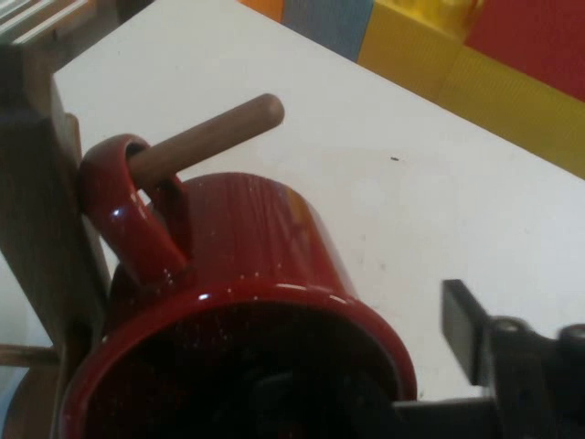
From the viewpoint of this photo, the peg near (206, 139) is 0.15 m away.
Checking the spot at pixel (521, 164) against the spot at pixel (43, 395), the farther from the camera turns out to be the spot at pixel (521, 164).
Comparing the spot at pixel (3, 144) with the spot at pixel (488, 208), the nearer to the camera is the spot at pixel (3, 144).
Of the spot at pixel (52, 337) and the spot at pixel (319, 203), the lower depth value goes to the spot at pixel (52, 337).
